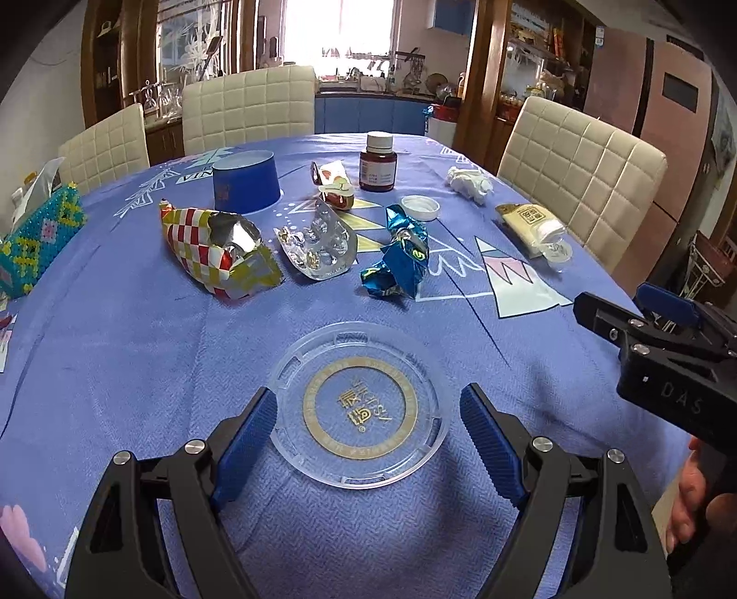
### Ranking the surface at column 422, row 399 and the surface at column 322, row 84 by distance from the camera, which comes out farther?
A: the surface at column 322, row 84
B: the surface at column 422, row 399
A

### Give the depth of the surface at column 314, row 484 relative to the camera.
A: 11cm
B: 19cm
A

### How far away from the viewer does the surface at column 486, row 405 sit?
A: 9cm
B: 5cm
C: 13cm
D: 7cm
A

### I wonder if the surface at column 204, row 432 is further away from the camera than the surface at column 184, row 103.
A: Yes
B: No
B

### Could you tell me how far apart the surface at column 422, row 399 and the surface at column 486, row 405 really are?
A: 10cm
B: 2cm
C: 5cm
C

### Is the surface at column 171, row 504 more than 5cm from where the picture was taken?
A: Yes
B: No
A

